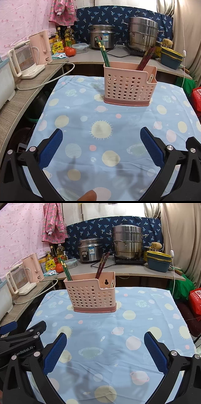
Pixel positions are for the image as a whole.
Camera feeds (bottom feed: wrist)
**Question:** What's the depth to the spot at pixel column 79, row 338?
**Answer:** Approximately 301 millimetres

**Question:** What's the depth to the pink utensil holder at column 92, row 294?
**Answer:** Approximately 341 millimetres

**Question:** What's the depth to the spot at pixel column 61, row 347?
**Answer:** Approximately 83 millimetres

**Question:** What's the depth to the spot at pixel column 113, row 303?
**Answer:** Approximately 362 millimetres

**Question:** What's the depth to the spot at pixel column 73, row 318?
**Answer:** Approximately 381 millimetres

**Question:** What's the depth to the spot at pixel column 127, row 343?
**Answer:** Approximately 263 millimetres

